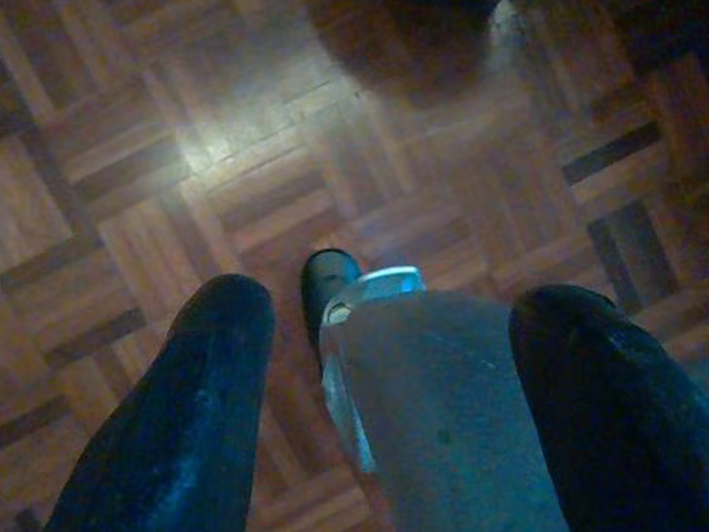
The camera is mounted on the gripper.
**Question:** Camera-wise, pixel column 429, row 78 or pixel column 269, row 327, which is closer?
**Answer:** pixel column 269, row 327

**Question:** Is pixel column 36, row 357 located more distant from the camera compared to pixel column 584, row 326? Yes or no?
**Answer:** yes

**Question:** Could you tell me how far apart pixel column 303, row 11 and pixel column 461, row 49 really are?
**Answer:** 181 mm

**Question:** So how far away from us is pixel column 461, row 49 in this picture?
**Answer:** 623 mm

